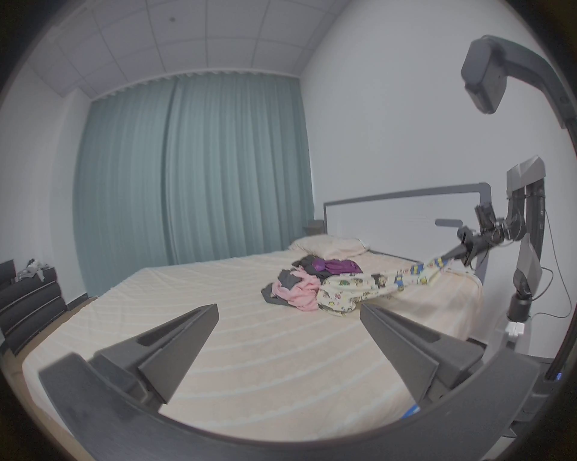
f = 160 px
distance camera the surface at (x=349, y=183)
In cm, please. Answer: 132.2 centimetres
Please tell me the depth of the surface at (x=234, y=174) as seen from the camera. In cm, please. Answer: 165.3 centimetres
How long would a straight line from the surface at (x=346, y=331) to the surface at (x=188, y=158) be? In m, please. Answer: 2.008 metres
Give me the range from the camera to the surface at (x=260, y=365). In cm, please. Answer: 31.4 centimetres
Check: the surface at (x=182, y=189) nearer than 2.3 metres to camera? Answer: yes
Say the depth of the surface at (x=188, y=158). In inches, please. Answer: 57.7 inches
